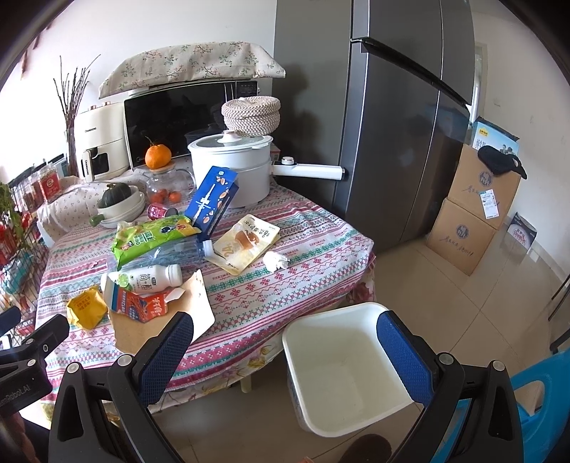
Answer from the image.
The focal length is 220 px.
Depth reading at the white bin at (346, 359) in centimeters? about 53.9cm
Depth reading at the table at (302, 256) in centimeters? about 44.1cm
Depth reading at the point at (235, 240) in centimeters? about 44.5cm
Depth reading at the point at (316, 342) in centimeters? about 43.7cm
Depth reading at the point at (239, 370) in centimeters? about 32.5cm
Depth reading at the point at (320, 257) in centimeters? about 44.0cm
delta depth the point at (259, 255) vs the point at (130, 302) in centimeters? about 14.5cm
